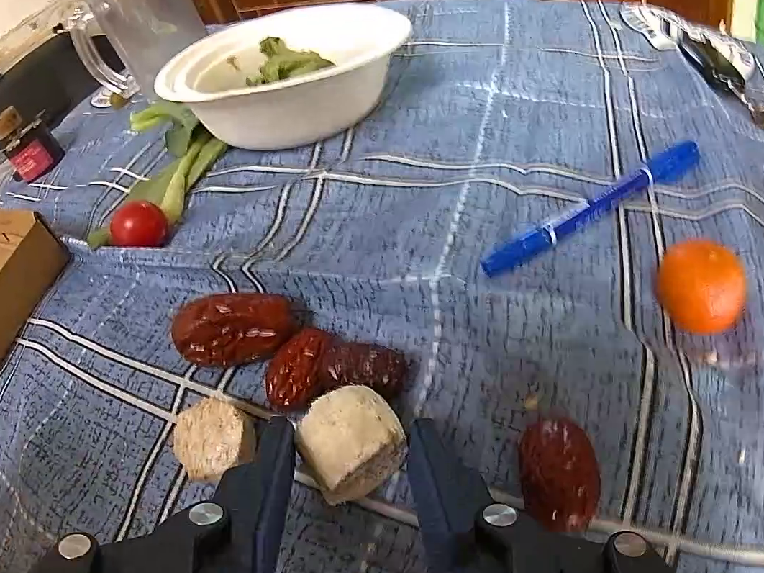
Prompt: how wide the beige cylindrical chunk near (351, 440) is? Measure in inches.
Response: 1.0 in

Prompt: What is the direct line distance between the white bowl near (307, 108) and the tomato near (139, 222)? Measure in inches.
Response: 4.1 in

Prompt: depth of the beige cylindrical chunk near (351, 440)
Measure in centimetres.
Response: 10.7 cm

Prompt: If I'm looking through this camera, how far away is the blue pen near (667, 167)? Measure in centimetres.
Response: 15.2 cm

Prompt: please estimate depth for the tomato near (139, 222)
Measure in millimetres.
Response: 206 mm

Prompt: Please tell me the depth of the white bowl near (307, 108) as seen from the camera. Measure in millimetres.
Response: 202 mm

